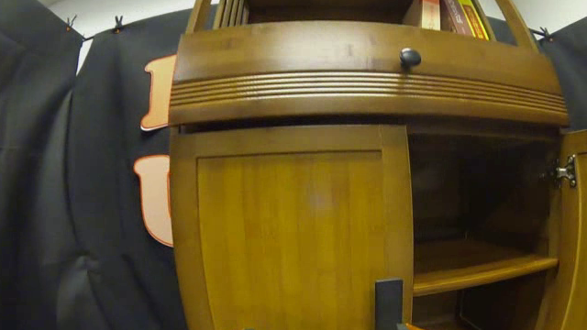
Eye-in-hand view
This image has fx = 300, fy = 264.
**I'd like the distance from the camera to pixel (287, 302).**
11.8 inches

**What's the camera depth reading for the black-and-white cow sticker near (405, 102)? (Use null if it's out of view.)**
null

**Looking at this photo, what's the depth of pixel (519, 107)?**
12.1 inches

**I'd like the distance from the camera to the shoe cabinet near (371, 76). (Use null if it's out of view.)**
12.5 inches

